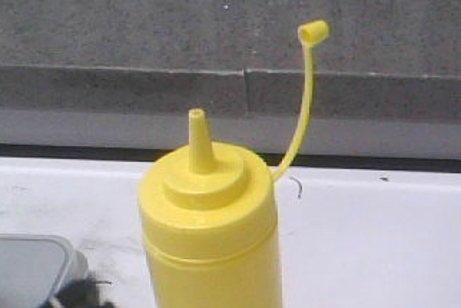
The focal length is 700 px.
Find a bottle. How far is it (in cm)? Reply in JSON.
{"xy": [206, 195], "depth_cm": 29.5}
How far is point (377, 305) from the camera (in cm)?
46.3
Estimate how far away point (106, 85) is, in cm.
54.5
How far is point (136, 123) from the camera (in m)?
0.574
